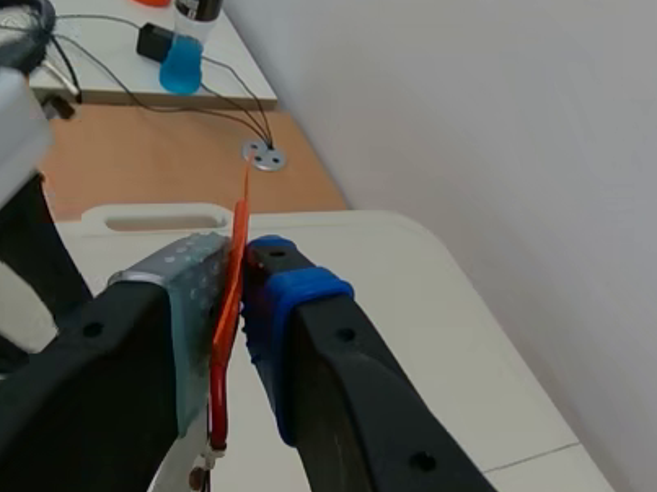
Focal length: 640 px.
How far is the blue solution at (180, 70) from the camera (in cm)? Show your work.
Real span ~ 9.2 cm
Endpoints: (180, 93), (182, 36)
Span in the image = sqrt((182 - 180)**2 + (93 - 36)**2) = 57 px
Distance from the camera = focal length * real span / span in the image = 640 * 9.2 / 57 = 103.3 cm
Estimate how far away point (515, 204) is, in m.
0.723
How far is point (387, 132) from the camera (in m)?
0.910
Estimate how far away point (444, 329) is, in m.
0.555
